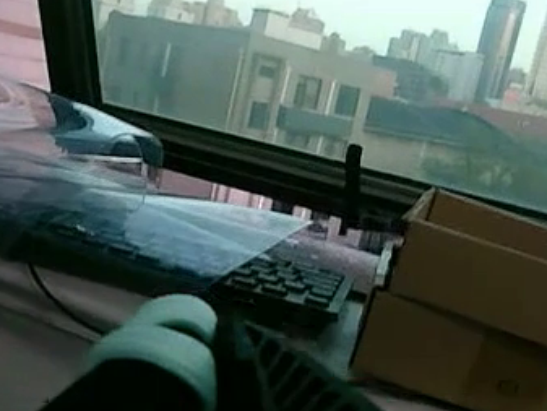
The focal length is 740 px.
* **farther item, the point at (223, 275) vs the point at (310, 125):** The point at (310, 125)
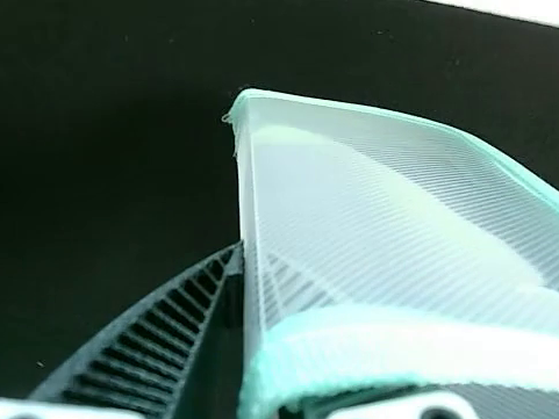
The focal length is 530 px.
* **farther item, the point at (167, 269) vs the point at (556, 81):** The point at (556, 81)
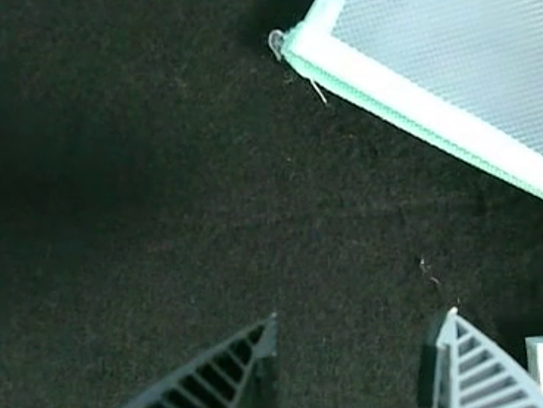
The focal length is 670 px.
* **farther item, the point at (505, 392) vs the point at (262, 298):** The point at (262, 298)
